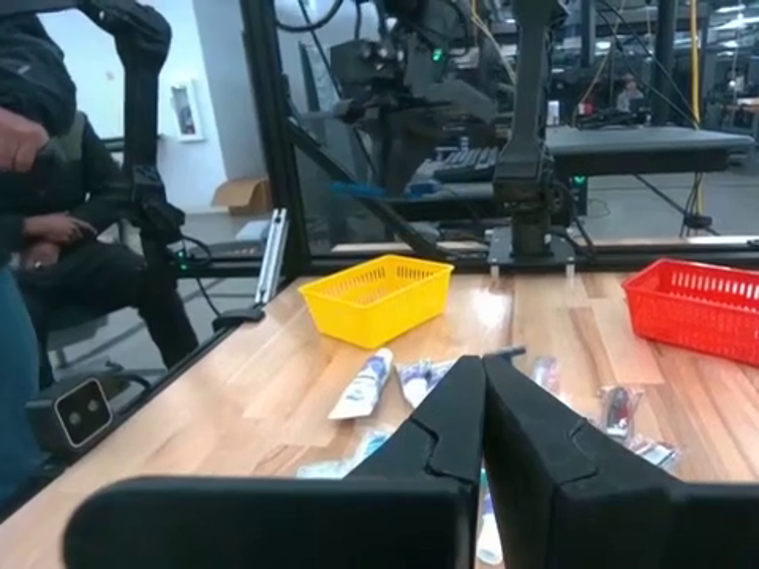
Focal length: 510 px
The TCP must translate sideways to align with the small white toothpaste tube near column 358, row 402, by 3 inches to the left.
Aligning the fingers with the small white toothpaste tube near column 358, row 402, as seen in the wrist camera, takes a vertical move of 7 inches down.
For the fingertips to be even with the small white toothpaste tube near column 358, row 402, the arm must advance 11 inches.
